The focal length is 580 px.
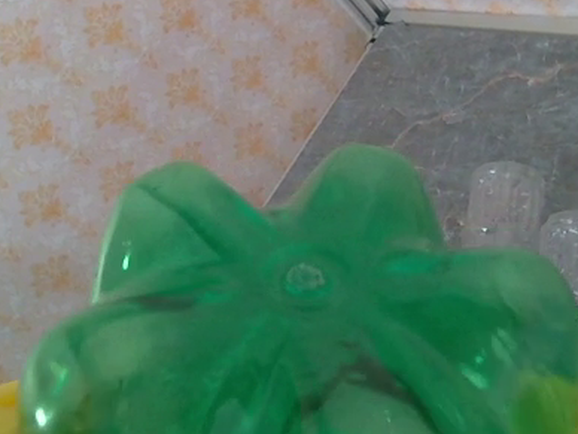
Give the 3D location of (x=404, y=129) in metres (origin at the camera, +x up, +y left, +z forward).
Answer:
(0.101, -0.133, 0.663)

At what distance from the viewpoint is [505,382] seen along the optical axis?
7.0 cm

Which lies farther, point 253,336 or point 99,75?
point 99,75

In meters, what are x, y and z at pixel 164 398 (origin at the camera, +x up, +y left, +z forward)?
(-0.020, 0.013, 0.064)

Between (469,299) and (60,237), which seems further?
(60,237)

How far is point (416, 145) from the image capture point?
638 mm

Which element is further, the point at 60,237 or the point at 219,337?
the point at 60,237

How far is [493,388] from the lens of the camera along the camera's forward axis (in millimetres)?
70

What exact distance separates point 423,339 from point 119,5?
679 mm

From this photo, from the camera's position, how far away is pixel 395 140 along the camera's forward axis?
26.09 inches

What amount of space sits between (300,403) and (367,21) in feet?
2.74

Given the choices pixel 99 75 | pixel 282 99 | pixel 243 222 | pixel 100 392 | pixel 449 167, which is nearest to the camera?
pixel 100 392

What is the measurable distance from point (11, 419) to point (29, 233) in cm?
67.5

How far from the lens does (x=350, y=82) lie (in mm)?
771

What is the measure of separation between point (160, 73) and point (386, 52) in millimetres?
294

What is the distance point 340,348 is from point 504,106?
0.57m

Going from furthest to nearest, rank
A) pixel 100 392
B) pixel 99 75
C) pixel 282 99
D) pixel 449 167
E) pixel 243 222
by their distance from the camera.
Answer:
pixel 282 99
pixel 99 75
pixel 449 167
pixel 243 222
pixel 100 392

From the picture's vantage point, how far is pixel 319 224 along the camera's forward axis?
0.280ft

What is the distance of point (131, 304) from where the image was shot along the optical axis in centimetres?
7.4

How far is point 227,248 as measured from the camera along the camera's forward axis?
82 millimetres

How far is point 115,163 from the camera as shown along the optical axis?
0.72 m

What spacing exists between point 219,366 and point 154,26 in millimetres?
688

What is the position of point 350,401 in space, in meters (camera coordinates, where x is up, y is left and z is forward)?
(-0.020, -0.007, 0.065)
